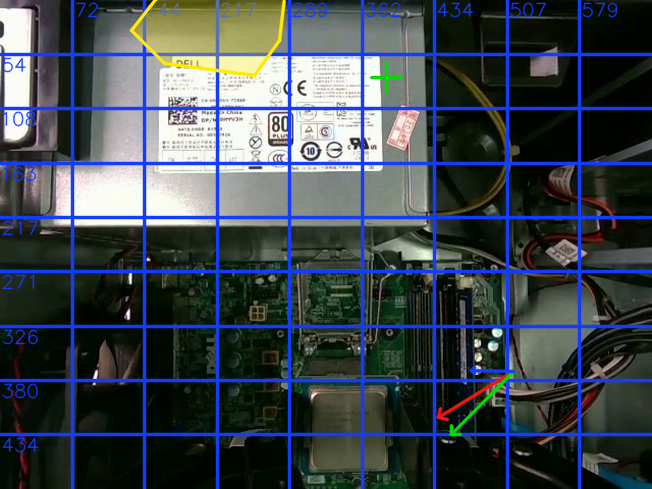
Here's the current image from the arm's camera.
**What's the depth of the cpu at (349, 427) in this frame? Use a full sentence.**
From the look of it, the cpu at (349, 427) is 15.0 centimeters from the camera.

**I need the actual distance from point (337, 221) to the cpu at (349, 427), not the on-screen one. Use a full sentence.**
The distance from point (337, 221) to the cpu at (349, 427) is 7.7 centimeters.

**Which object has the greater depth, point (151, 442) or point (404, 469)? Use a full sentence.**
Comparing point (151, 442) with point (404, 469), the object at greater depth is point (151, 442).

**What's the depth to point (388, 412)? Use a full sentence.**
Relative to the camera, point (388, 412) sits at a depth of 14.9 centimeters.

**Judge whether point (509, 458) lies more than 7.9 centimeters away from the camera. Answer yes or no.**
yes

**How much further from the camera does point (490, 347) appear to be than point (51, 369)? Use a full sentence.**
The distance from the camera to point (490, 347) exceeds that to point (51, 369) by 13.7 centimeters.

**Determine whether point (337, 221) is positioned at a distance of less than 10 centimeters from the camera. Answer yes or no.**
no

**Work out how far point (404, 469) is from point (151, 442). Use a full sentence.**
The 3D distance between point (404, 469) and point (151, 442) comes to 14.0 centimeters.

